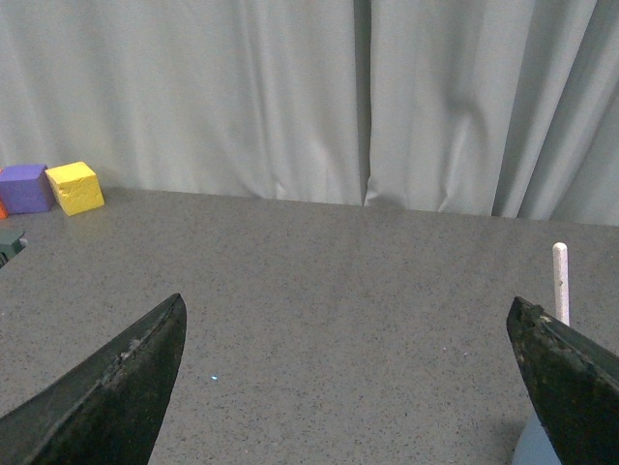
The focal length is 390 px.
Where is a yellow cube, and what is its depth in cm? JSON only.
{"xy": [75, 187], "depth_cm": 60.4}
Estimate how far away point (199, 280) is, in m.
0.507
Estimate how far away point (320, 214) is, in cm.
67.1
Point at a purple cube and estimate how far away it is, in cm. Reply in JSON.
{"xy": [25, 187], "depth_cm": 59.4}
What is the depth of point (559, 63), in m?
0.535
